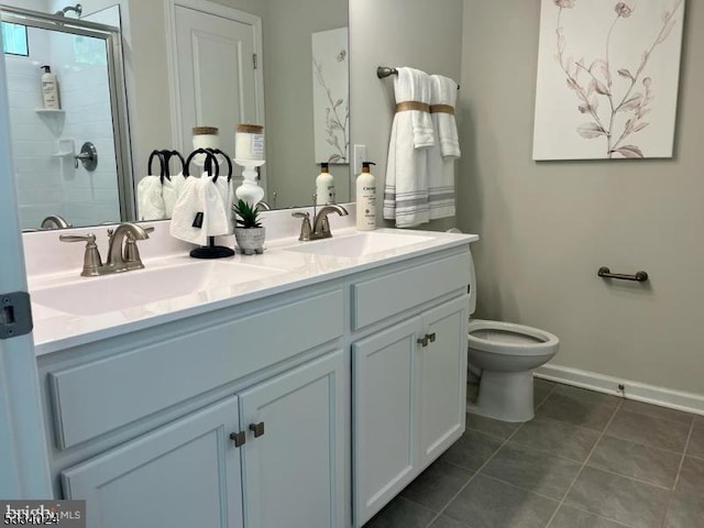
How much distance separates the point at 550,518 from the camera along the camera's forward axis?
175 cm

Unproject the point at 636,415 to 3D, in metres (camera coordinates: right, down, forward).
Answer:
(1.33, 0.71, 2.48)

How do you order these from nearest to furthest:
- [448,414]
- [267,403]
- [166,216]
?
[267,403] < [166,216] < [448,414]

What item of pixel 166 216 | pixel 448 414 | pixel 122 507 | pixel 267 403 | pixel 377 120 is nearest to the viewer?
pixel 122 507

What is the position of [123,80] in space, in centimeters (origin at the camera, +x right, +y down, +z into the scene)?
(-63, -51, 147)

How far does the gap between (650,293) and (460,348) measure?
3.79ft

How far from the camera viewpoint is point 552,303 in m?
2.81

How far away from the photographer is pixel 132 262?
1393mm

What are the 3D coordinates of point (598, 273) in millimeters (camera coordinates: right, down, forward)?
(1233, 47, 2643)

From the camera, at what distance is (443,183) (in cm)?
257

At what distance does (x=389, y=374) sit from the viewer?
5.37ft

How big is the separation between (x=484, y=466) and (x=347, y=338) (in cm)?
100

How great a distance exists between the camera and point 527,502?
6.05ft

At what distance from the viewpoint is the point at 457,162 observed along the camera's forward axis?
9.80 ft

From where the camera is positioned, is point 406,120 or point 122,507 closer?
point 122,507

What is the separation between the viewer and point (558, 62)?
2.58 meters

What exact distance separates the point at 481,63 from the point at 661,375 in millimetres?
1828

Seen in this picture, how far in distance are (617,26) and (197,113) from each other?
195cm

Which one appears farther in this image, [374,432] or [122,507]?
[374,432]

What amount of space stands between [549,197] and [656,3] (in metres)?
0.95

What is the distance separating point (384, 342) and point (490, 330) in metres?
1.24

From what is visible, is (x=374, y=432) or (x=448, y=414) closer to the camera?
(x=374, y=432)

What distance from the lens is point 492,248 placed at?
2969 millimetres
